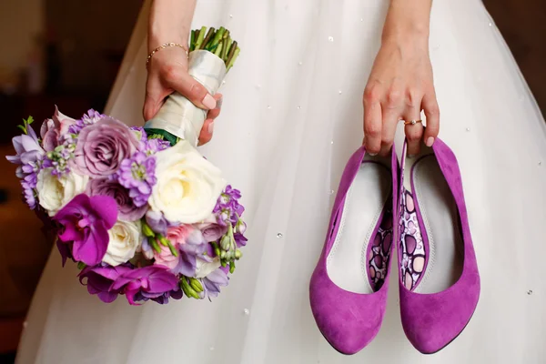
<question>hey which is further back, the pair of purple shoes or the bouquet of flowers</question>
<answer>The pair of purple shoes</answer>
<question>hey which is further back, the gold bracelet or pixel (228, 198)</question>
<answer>The gold bracelet</answer>
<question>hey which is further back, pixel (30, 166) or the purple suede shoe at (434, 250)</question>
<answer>The purple suede shoe at (434, 250)</answer>
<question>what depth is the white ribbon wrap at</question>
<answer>106.1 cm</answer>
